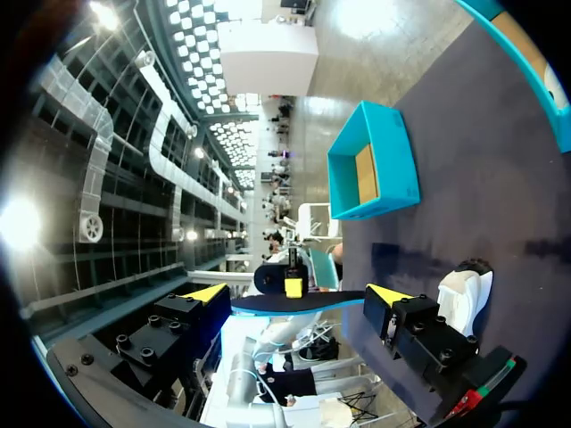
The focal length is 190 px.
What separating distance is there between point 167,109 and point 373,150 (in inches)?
260.23

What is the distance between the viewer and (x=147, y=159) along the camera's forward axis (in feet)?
13.117

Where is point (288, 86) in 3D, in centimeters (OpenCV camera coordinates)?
(-31.9, -444.0, 517.5)

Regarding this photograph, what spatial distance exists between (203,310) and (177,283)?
23.299 ft

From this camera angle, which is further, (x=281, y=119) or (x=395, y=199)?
(x=281, y=119)

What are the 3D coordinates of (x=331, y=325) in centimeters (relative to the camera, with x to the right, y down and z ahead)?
(63.8, 204.5, 315.1)

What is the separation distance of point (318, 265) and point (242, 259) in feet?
22.745

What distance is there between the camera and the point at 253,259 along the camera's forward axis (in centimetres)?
782.4

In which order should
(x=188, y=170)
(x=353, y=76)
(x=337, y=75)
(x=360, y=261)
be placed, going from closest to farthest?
(x=360, y=261), (x=353, y=76), (x=337, y=75), (x=188, y=170)

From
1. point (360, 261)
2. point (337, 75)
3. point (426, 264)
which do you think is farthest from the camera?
point (337, 75)

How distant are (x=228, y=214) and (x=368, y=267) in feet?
26.385

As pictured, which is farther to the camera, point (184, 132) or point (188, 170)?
point (188, 170)

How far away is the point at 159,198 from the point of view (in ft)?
16.429

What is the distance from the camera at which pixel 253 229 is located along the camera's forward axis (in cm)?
791.4

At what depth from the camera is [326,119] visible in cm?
359.6

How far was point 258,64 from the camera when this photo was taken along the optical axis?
4088 mm

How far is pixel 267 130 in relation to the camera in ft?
25.318

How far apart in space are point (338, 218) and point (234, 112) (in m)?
8.472

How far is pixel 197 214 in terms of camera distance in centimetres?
727.3

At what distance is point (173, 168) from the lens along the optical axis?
5.199 m

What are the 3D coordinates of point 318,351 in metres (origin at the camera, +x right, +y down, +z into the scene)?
(0.374, 2.493, 2.884)

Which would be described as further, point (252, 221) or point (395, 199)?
point (252, 221)

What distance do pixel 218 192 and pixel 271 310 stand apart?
857.9cm
